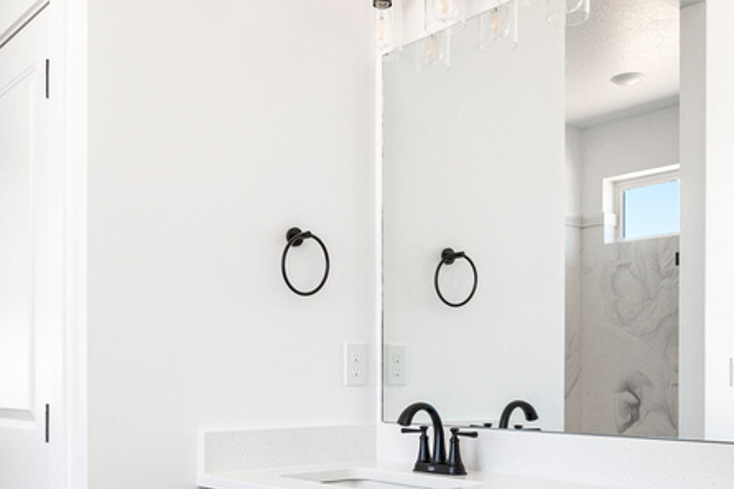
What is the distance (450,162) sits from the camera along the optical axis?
2.34m

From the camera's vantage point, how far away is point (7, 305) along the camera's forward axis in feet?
7.57

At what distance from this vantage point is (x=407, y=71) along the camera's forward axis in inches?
95.8

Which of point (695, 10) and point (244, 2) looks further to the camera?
point (244, 2)

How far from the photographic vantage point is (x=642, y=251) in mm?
1864

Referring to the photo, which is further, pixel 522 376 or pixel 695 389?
pixel 522 376

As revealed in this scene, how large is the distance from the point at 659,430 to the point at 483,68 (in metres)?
0.99

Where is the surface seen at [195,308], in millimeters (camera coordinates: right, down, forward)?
(-395, 151, 2059)

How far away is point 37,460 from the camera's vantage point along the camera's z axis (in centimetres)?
207

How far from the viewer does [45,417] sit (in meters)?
2.06

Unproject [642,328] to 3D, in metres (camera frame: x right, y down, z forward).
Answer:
(0.57, 0.18, 1.85)

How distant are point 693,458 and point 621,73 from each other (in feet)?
2.66

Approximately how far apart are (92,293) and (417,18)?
1.12m

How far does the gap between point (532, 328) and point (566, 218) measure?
0.88ft

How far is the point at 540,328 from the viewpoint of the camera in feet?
6.83

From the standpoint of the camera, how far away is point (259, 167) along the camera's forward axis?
2217 mm

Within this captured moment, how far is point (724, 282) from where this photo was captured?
1.70 m

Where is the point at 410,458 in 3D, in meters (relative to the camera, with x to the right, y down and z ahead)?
(0.11, 0.56, 2.28)

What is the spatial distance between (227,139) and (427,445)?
867 mm

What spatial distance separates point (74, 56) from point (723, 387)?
4.91 feet
